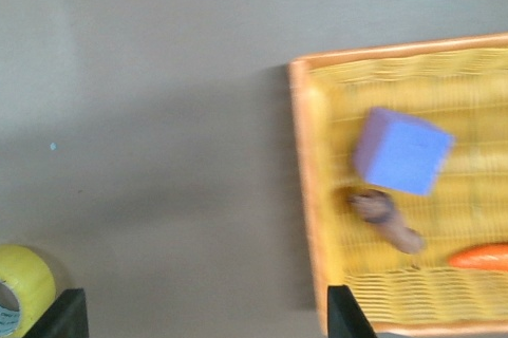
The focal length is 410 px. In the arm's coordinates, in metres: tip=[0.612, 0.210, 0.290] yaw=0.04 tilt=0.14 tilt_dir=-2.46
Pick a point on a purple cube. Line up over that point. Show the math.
Purple cube: at (400, 152)
Where the gripper would land: (253, 146)
Gap right in the picture ≈ 0.135 m
Gap up in the picture ≈ 0.009 m
Picture right, in the arm's axes = (cos(yaw), sin(yaw)) = (cos(0.04), sin(0.04)) = (0.999, 0.040)
Picture up, in the arm's axes = (-sin(yaw), cos(yaw)) = (-0.040, 0.999)
Move = gap right * picture right + gap up * picture up = 0.135 * (0.999, 0.040) + 0.009 * (-0.040, 0.999) = (0.135, 0.014) m
Goal = tip + move = (0.612, 0.210) + (0.135, 0.014) = (0.747, 0.224) m
Distance to move = sqrt(0.135^2 + 0.014^2) = 0.136 m
Already lined up (within 0.02 m)? 0.136 >= 0.02, so no
